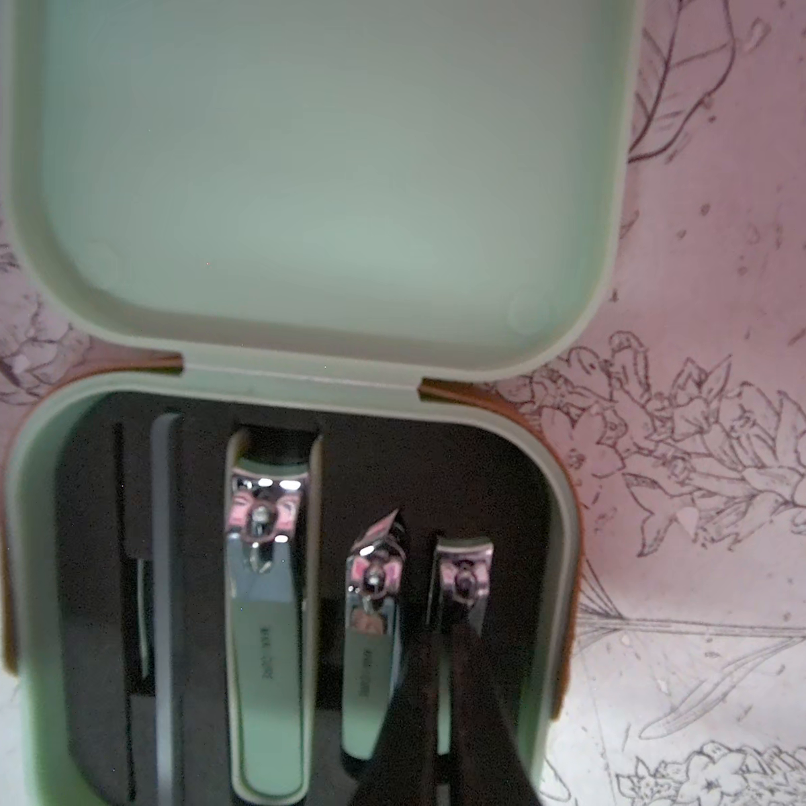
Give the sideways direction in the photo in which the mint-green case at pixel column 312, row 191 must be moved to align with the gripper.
right

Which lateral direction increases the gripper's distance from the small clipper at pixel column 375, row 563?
right

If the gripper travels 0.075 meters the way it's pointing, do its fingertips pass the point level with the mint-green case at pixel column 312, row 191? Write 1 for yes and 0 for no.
1

